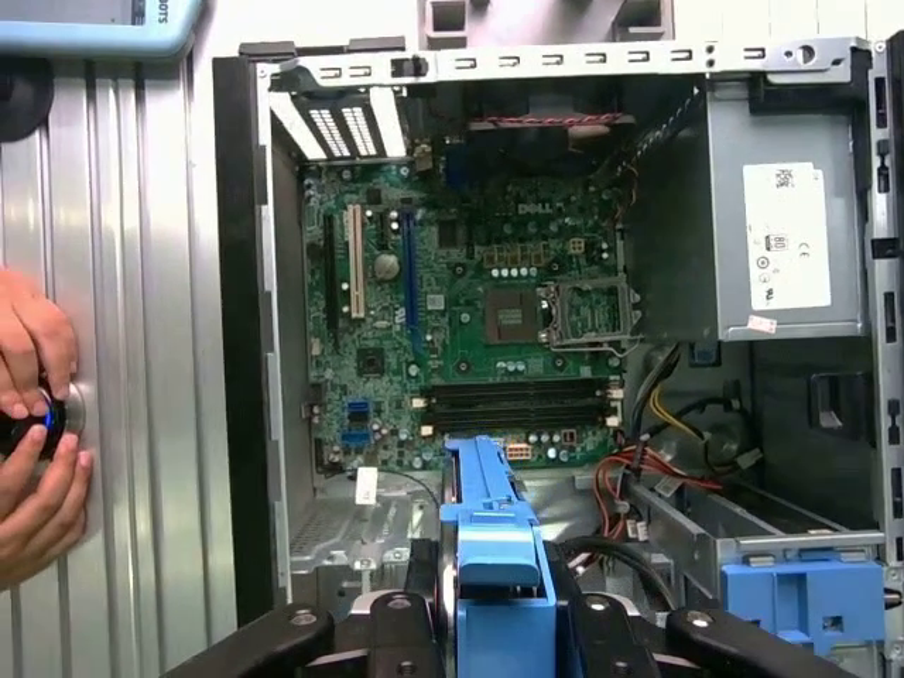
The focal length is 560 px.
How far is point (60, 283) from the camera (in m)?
0.451
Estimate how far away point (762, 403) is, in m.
0.432
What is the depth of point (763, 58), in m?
0.282
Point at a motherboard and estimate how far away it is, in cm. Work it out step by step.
Location: (469, 310)
Edge pixels: (309, 316), (632, 309)
Size in the image = √((632 - 309)² + (316 - 309)²) = 323 px
Physical size ≈ 24.5 cm
Distance = focal length × physical size / size in the image = 560 × 24.5 / 323 = 42.5 cm
